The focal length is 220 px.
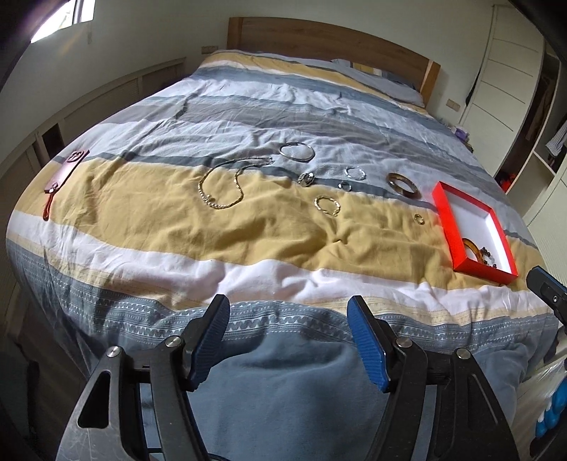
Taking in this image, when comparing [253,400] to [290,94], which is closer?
[253,400]

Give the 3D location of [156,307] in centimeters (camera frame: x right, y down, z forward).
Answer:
(-13.7, 6.8, 19.0)

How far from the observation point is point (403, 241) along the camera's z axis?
0.28 meters

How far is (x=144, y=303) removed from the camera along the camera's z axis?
18.8cm

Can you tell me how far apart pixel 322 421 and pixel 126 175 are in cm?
44.6

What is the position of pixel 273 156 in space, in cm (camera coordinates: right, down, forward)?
(-2.8, -16.0, 38.9)

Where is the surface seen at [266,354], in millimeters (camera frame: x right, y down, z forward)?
(-18, 91, 161)

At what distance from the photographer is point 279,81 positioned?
2.913 ft

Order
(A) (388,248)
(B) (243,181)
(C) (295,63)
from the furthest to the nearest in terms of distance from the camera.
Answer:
(C) (295,63) > (B) (243,181) > (A) (388,248)

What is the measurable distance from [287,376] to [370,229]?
8.55 inches

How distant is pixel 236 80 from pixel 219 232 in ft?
3.26

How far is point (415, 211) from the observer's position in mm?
357

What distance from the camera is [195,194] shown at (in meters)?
0.30

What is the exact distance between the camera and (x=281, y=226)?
0.28 metres

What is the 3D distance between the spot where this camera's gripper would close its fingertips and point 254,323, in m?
0.06

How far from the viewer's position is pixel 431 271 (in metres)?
0.27

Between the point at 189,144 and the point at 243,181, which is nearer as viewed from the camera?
the point at 243,181

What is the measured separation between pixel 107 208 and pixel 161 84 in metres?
1.82

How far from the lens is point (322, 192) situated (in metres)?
0.34

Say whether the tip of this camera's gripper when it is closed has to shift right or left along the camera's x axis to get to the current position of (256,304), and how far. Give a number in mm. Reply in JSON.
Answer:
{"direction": "left", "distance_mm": 29}

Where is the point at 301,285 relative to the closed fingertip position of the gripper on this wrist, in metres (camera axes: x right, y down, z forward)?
(0.014, 0.012, 0.098)

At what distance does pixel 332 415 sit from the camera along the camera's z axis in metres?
0.12

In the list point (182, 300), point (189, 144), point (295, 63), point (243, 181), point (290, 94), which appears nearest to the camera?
point (182, 300)

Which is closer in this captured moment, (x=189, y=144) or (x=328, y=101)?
(x=189, y=144)

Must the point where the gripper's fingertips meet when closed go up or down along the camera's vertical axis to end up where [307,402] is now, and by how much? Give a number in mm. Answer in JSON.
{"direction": "down", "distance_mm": 85}

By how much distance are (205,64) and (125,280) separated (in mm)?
1535

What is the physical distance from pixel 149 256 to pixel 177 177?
15.3cm
